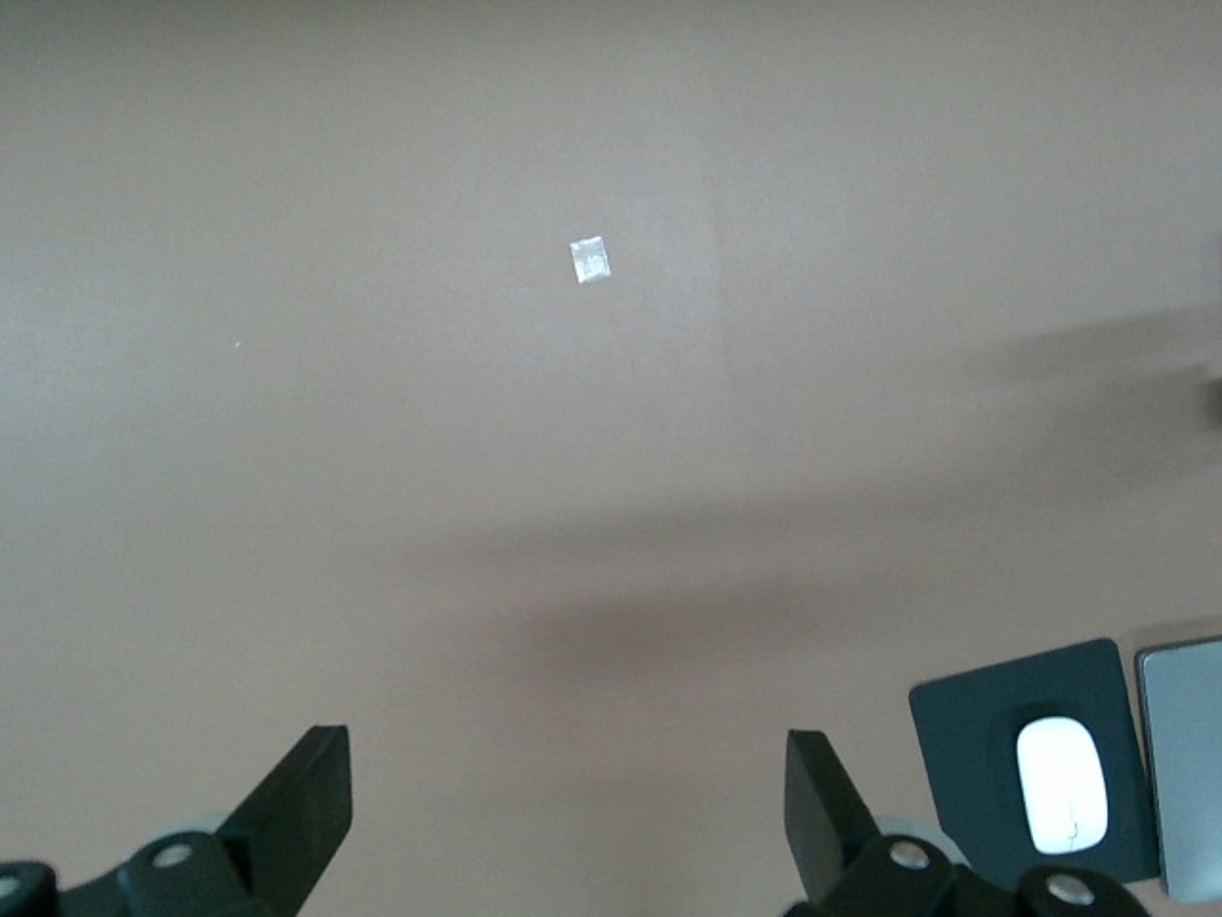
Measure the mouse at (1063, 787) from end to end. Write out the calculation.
Real span ≈ 10.9 cm
Edges: (1050, 716), (1075, 850)
Apparent span = sqrt((1075 - 1050)^2 + (850 - 716)^2) = 136 px
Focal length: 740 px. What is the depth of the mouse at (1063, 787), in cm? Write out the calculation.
Distance = focal length * real span / apparent span = 740 * 10.9 / 136 = 59.3 cm
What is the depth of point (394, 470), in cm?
57.4
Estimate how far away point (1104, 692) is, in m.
0.57
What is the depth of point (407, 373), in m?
0.56
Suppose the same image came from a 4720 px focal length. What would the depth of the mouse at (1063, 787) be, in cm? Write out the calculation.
Distance = focal length * real span / apparent span = 4720 * 10.9 / 136 = 378.3 cm
